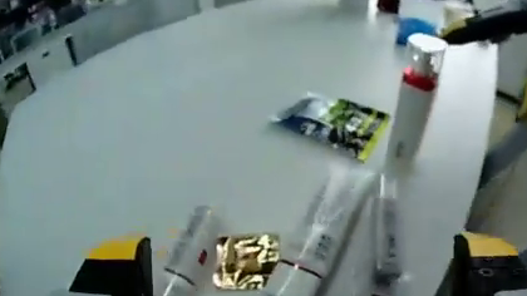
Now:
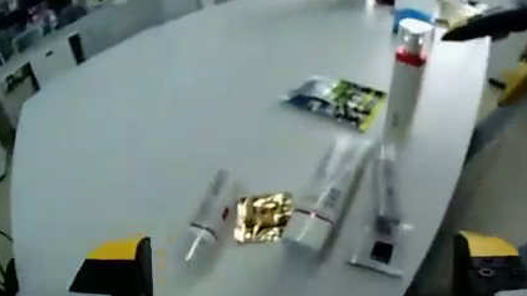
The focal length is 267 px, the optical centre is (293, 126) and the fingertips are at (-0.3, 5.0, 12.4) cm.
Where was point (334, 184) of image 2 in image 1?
[325, 229]
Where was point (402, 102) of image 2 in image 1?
[408, 129]
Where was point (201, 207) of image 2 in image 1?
[174, 251]
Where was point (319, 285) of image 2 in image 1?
out of view
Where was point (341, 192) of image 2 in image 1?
[334, 238]
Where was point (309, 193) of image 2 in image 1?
[295, 241]
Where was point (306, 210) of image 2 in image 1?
[291, 260]
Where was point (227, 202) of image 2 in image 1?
[205, 244]
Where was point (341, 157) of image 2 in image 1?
[336, 194]
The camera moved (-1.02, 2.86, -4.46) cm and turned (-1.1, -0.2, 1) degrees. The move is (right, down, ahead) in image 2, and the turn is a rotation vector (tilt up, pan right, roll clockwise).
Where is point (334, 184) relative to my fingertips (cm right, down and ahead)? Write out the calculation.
In image 1: (325, 229)
Lens distortion: too large to triangulate
Depth: about 28.2 cm
Right of the camera: about 4.5 cm
Down from the camera: about 6.3 cm
From the fingertips = (right, down, depth) - fingertips = (4.5, 6.3, 28.2) - (-0.3, 5.0, 12.4) = (4.8, 1.3, 15.8) cm
Is that point where the fingertips would close? no
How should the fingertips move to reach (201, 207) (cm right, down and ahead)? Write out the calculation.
In image 1: (174, 251)
Lens distortion: too large to triangulate
Depth: about 26.4 cm
Right of the camera: about -9.9 cm
Down from the camera: about 8.7 cm
From the fingertips = (right, down, depth) - fingertips = (-9.9, 8.7, 26.4) - (-0.3, 5.0, 12.4) = (-9.6, 3.7, 14.0) cm
Is that point where the fingertips would close? no
